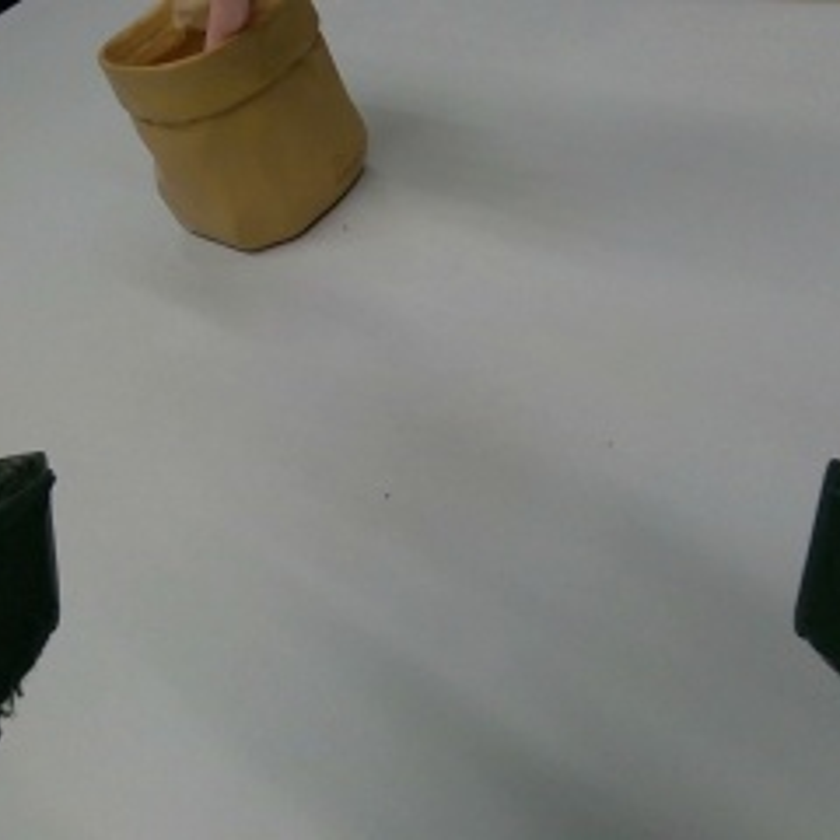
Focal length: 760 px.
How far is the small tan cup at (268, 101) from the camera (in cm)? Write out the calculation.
Physical size ≈ 7.2 cm
Opposite edges: (154, 154), (335, 71)
Size in the image = √((335 − 154)² + (154 − 71)²) = 199 px
Depth = focal length × physical size ÷ size in the image = 760 × 7.2 ÷ 199 = 27.5 cm
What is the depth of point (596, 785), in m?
0.152
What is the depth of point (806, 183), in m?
0.247
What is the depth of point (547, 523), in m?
0.192
